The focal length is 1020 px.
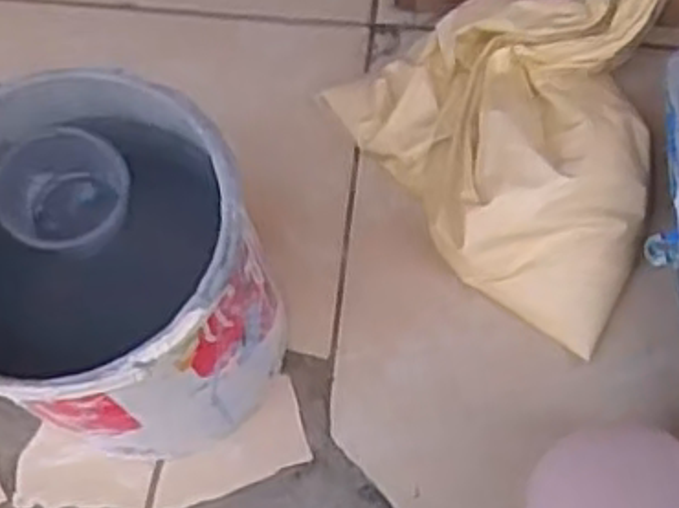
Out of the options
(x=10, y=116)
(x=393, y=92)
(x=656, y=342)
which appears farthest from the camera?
(x=393, y=92)

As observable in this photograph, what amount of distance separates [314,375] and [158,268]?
0.12m

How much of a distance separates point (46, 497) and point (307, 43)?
370mm

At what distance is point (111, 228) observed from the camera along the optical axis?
0.61m

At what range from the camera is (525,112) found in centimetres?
68.1

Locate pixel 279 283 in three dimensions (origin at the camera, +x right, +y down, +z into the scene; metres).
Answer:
(-0.039, 0.020, 0.703)

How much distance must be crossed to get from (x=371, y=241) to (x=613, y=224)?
165 millimetres

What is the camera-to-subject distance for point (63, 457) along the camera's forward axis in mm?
673

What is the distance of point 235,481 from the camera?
64.9 cm

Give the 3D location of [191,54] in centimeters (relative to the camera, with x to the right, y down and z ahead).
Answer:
(-10.7, -14.7, 79.2)

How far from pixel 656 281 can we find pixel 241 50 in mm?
351

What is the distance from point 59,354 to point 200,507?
5.20 inches

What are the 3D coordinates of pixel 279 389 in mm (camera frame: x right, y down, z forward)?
(-38, 87, 662)

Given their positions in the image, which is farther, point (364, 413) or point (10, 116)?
point (364, 413)

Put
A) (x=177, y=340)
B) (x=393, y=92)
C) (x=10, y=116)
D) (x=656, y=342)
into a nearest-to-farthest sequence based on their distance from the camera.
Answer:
(x=177, y=340), (x=10, y=116), (x=656, y=342), (x=393, y=92)

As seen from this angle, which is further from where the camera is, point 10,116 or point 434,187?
point 434,187

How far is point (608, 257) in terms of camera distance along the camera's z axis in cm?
65.8

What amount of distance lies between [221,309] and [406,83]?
24.4 centimetres

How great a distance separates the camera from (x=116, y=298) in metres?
0.68

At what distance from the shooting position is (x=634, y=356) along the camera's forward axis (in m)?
0.65

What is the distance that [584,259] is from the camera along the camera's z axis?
652 mm

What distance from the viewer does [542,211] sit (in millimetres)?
644
